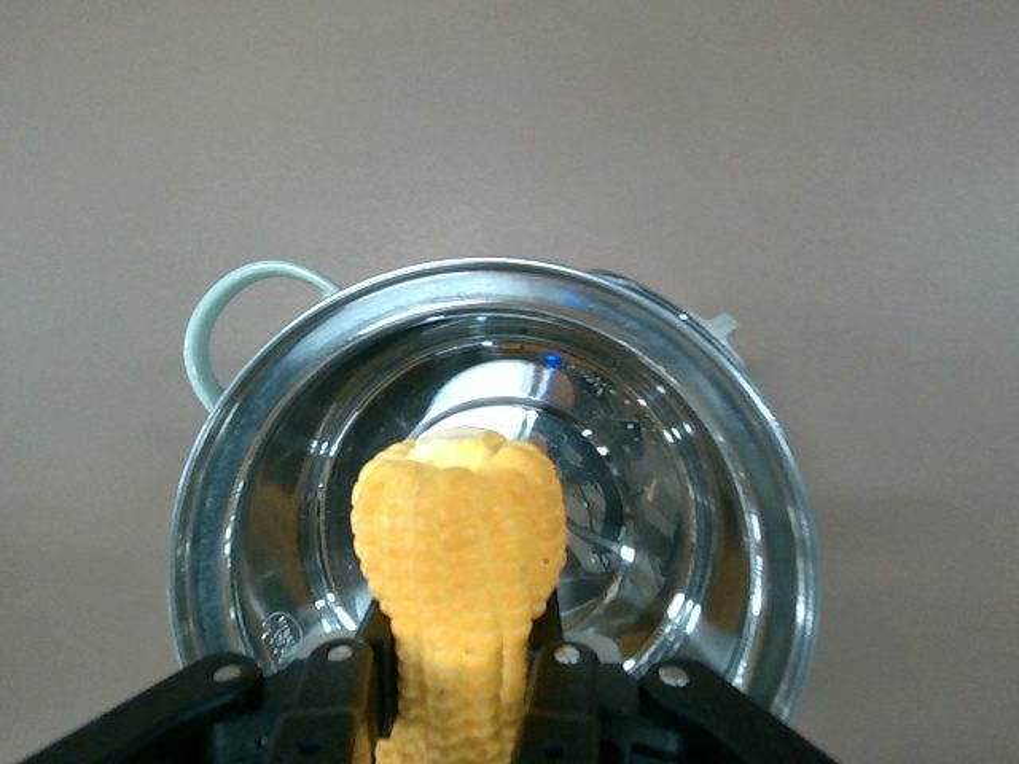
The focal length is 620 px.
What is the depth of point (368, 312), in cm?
22.8
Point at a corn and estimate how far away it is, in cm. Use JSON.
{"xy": [457, 516], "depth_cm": 13.2}
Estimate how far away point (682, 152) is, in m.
0.351
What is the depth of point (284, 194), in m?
0.367
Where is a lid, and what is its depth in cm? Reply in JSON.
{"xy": [691, 561], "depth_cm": 26.6}
